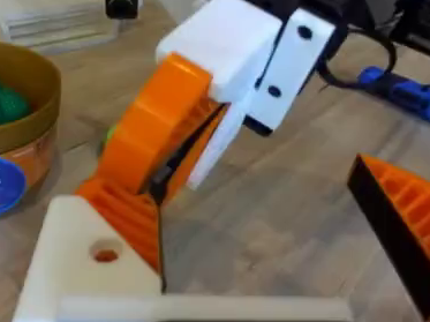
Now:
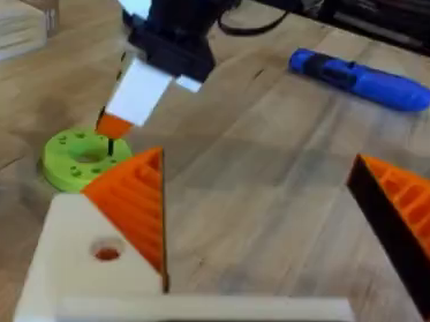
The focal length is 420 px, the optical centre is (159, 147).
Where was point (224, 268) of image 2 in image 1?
[273, 275]
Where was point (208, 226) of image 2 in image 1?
[260, 232]
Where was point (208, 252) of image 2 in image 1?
[258, 257]
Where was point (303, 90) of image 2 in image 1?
[370, 109]
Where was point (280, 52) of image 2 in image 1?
[349, 68]
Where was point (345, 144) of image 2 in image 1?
[411, 169]
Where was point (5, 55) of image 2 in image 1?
[77, 46]
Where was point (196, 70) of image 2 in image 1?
moved
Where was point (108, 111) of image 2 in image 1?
hidden
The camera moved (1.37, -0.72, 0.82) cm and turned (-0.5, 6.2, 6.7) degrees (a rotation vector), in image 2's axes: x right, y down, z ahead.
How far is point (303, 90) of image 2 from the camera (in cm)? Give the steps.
Match in image 1: (370, 109)
Lens distortion: small
Without the rotation = (370, 109) rotated by (0.5, -6.2, -6.7) degrees = (310, 86)
Shift in x = 310 - 303 = 7 px, too small to triangulate
Estimated depth ≈ 63.1 cm
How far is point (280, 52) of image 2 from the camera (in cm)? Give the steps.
Match in image 1: (349, 68)
Lens distortion: small
Without the rotation = (349, 68) rotated by (0.5, -6.2, -6.7) degrees = (287, 49)
Shift in x = 287 - 280 = 7 px, too small to triangulate
Estimated depth ≈ 74.2 cm
